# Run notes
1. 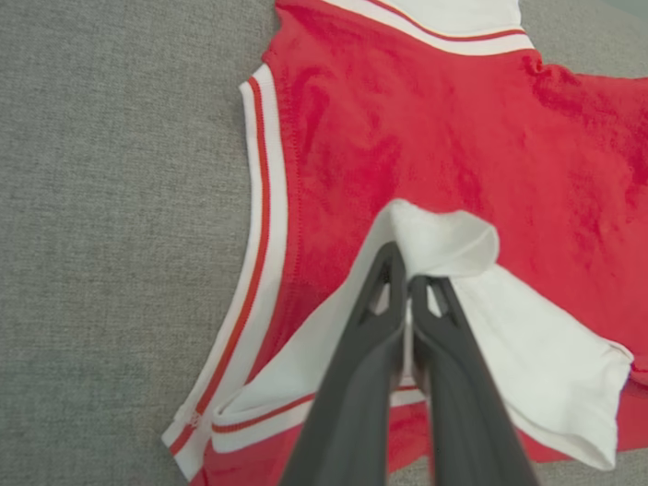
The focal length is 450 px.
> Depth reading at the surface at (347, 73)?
Roughly 21.5 centimetres from the viewpoint.
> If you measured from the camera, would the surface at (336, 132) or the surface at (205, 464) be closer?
Closer: the surface at (205, 464)
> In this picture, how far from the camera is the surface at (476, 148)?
Approximately 22.6 centimetres.
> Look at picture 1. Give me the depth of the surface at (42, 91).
Around 17.6 centimetres.
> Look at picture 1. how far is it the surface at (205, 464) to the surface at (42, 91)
About 14.5 centimetres.
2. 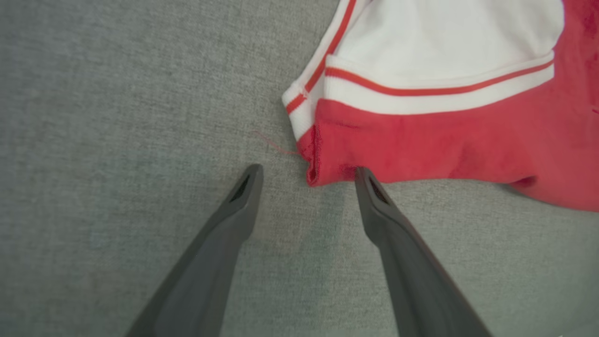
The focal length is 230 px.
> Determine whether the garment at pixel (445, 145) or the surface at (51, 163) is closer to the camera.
The surface at (51, 163) sits closer.
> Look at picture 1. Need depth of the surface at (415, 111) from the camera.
I'd estimate 22.0 centimetres.
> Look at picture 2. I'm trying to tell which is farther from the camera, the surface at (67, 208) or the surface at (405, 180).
The surface at (405, 180) is the more distant one.
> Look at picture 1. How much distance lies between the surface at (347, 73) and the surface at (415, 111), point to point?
~3.8 centimetres
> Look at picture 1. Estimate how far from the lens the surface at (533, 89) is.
I'd estimate 25.2 centimetres.
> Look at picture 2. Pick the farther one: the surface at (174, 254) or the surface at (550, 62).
I think the surface at (550, 62).
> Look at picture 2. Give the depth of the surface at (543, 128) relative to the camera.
Approximately 14.3 centimetres.
